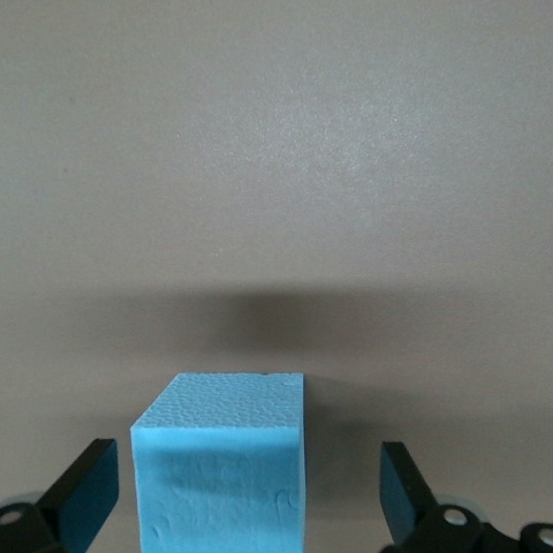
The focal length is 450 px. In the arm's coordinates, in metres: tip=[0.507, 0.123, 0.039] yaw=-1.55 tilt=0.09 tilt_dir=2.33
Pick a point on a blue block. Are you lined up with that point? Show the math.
Blue block: pixel (218, 446)
Going straight down, the gripper lands at: (250, 450)
Offset right in the picture ≈ -0.007 m
Offset up in the picture ≈ 0.013 m
Picture right, in the arm's axes = (cos(yaw), sin(yaw)) = (cos(-1.55), sin(-1.55)) = (0.021, -1.000)
Picture up, in the arm's axes = (-sin(yaw), cos(yaw)) = (1.000, 0.021)
Move = offset right × picture right + offset up × picture up = -0.007 × (0.021, -1.000) + 0.013 × (1.000, 0.021) = (0.013, 0.007) m
Goal = tip + move = (0.507, 0.123) + (0.013, 0.007) = (0.520, 0.130) m
Distance to move = √(0.013² + 0.007²) = 0.015 m
Lined up (within 0.02 m)? 0.015 < 0.02, so yes
